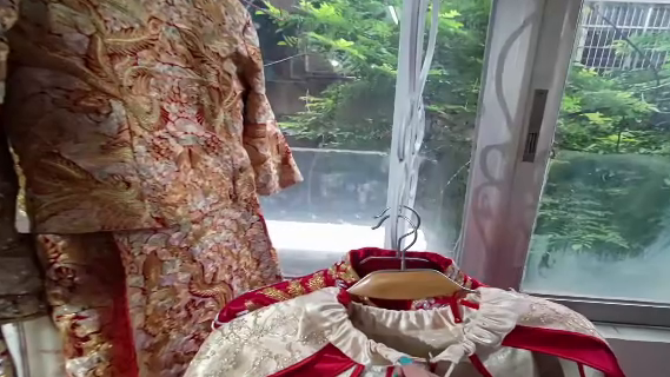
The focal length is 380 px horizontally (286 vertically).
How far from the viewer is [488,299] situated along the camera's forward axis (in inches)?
15.17

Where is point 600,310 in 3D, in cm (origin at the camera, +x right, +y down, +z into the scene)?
(91.5, 55.9, 111.3)

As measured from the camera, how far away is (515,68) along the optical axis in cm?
69.1

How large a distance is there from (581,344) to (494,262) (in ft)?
1.563

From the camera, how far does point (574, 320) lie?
36.5cm

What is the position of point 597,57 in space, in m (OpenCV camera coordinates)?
(4.415, -2.945, 5.811)

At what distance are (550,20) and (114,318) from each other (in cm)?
90.5

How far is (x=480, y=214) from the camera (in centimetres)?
79.3

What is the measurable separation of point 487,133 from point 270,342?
61.5 cm

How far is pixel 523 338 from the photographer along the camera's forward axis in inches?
14.20

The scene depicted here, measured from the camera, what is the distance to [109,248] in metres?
0.471

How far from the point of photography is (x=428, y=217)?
851 mm

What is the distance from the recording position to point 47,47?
1.298ft

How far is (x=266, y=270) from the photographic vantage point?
774mm

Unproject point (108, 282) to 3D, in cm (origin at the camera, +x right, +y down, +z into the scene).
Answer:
(-25.2, 14.5, 48.4)
